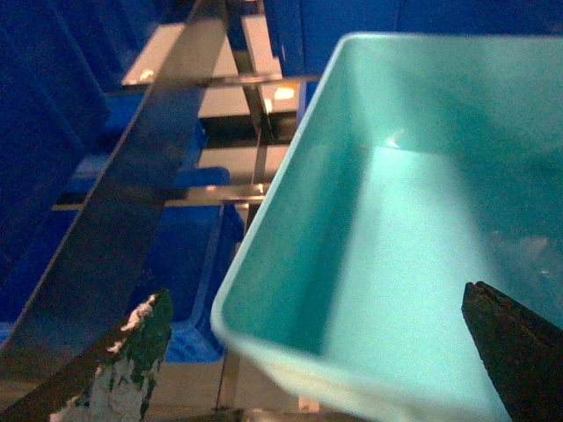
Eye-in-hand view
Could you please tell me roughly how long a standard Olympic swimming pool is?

50 metres

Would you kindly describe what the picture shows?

A pale teal, open container with a rounded corner sits beside blue plastic and metal strips, with dark gripper fingers at the lower edges.

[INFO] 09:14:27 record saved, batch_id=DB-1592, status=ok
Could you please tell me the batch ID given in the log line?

DB-1592

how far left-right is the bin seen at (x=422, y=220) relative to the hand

right: 0.108 m

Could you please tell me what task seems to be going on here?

Reaching over or into a teal bin

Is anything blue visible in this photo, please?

Yes, there is.

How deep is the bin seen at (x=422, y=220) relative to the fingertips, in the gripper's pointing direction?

about 0.184 m

